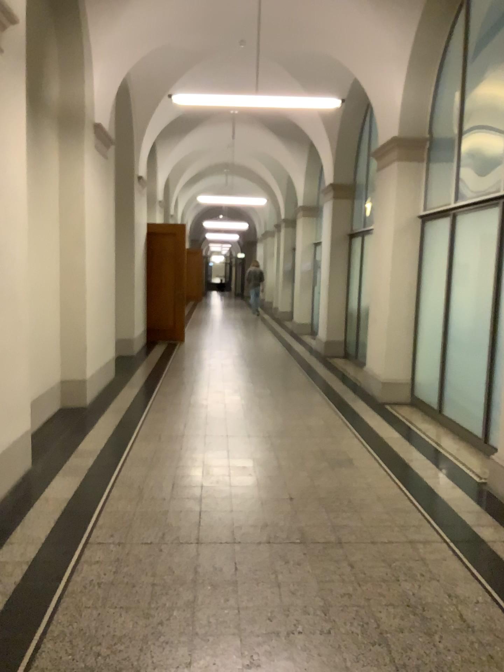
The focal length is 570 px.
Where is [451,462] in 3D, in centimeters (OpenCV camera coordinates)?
(160, 103, 455)

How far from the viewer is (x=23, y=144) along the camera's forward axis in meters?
3.73

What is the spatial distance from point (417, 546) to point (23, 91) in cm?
373

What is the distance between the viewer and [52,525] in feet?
10.7

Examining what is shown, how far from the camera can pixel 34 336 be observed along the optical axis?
4461 mm

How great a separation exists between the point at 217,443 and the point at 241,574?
2044mm

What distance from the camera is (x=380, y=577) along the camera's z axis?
2.82m

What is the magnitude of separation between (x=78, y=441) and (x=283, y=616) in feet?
9.06

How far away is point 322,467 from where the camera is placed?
14.3 ft

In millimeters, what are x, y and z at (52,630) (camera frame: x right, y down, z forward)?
(-832, 1228, 2344)

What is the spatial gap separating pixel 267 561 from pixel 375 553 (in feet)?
1.96

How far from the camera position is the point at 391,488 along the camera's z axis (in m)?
3.96

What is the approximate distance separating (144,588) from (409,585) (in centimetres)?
128

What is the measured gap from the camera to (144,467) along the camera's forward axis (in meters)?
4.22

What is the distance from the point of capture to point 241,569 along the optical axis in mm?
2854

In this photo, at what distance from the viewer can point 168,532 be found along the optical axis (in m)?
3.22

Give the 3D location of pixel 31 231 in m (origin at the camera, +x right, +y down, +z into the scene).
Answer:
(-1.92, -0.89, 4.89)
